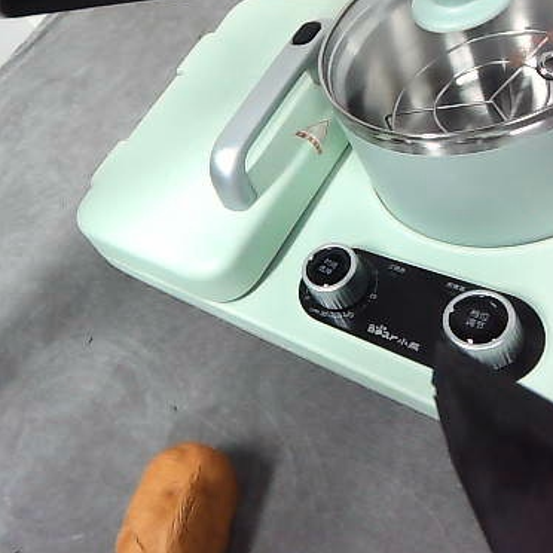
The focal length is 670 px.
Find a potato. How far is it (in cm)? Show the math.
Location: (177, 525)
Opposite edges: (130, 504), (235, 504)
Apparent size = 235 − 130 = 105 px
True size ≈ 6.0 cm
Distance = focal length × true size ÷ apparent size = 670 × 6.0 ÷ 105 = 38.3 cm
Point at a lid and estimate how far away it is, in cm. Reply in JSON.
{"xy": [491, 34], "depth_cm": 32.3}
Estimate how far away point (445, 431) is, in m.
0.117
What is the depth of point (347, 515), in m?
0.362
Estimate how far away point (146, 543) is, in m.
0.357
